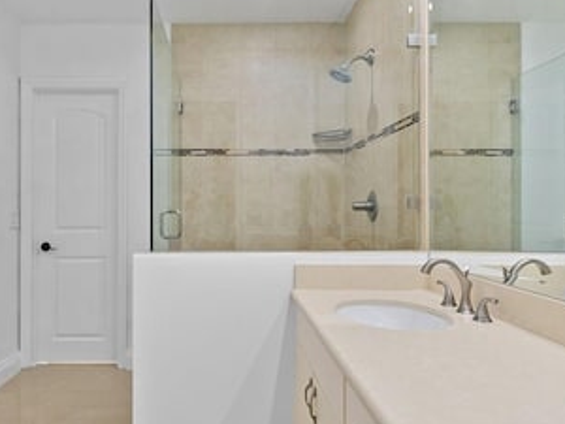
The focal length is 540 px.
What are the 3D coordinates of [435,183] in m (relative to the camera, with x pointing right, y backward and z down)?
(0.61, -2.26, -0.12)

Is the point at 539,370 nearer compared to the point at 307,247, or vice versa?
the point at 539,370

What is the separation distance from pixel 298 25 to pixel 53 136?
2.25 metres

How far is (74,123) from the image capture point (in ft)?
12.9

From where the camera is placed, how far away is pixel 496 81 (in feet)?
6.09

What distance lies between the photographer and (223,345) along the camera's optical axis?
7.50 feet

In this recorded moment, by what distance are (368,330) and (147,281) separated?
1109mm

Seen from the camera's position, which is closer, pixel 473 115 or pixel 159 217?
pixel 473 115

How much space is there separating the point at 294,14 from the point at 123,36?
184cm

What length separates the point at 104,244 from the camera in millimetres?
3973

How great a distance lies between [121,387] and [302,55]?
2.40m

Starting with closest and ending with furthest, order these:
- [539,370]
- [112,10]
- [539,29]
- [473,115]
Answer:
1. [539,370]
2. [539,29]
3. [473,115]
4. [112,10]

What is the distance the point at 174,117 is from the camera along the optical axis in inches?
98.4

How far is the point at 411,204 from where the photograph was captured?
7.92 ft

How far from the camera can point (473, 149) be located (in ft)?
6.64

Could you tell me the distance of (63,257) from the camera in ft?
12.9

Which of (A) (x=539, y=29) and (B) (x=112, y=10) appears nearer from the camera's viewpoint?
(A) (x=539, y=29)

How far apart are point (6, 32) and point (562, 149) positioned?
354cm

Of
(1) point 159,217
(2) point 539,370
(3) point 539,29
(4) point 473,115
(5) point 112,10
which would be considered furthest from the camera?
(5) point 112,10

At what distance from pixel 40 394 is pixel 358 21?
289 centimetres

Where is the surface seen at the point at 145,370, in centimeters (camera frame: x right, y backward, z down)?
(-59, -225, 67)

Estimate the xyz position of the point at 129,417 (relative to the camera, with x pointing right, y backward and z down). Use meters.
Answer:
(-0.87, -2.99, 1.16)

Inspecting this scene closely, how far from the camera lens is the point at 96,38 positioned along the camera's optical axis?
12.8 feet
